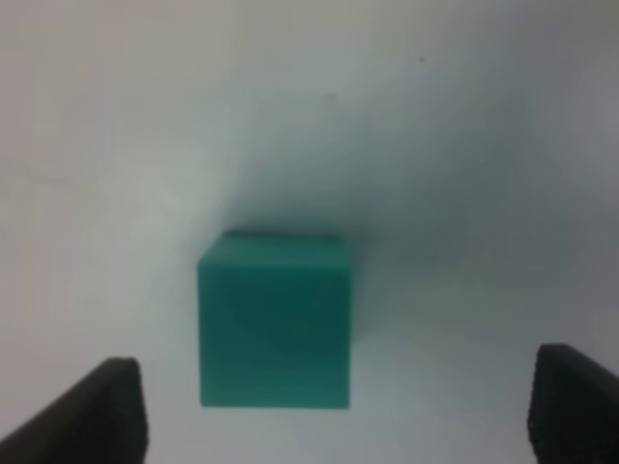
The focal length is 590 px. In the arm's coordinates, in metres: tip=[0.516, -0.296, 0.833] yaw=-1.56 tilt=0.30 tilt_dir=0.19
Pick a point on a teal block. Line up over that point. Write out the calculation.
Teal block: at (276, 320)
Where the gripper would land: (323, 333)
Gap right in the image ≈ -0.013 m
Gap up in the image ≈ 0.003 m
Image right, in the arm's axes = (cos(yaw), sin(yaw)) = (cos(-1.56), sin(-1.56)) = (0.011, -1.000)
Image up, in the arm's axes = (-sin(yaw), cos(yaw)) = (1.000, 0.011)
Move = gap right × image right + gap up × image up = -0.013 × (0.011, -1.000) + 0.003 × (1.000, 0.011) = (0.003, 0.013) m
New position = tip + move = (0.516, -0.296) + (0.003, 0.013) = (0.519, -0.283) m
Length of the move = √(0.003² + 0.013²) = 0.013 m
Already lined up (within 0.02 m)? 0.013 < 0.02, so yes
